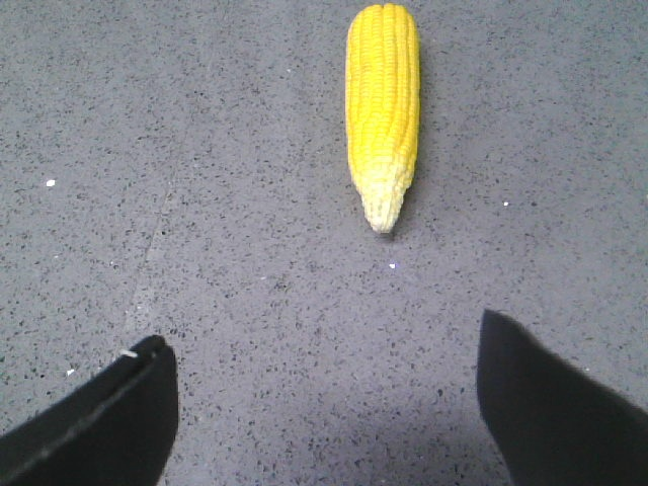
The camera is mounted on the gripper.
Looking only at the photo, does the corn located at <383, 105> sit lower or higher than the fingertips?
higher
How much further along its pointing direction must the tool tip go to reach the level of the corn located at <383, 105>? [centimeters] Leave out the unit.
21.6
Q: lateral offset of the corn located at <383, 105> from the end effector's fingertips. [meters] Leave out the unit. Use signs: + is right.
+0.034
